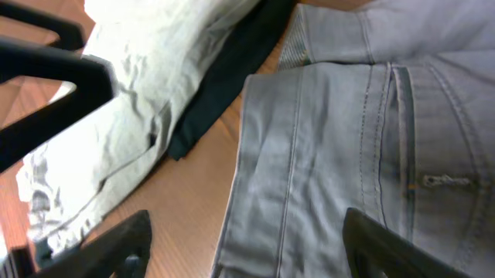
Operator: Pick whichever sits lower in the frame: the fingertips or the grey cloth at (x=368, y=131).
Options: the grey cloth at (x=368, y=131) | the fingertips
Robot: the fingertips
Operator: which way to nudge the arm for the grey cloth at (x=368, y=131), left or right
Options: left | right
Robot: right
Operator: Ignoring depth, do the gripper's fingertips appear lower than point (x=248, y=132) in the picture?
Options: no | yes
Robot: yes
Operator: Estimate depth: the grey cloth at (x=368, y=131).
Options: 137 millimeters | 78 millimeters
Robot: 137 millimeters
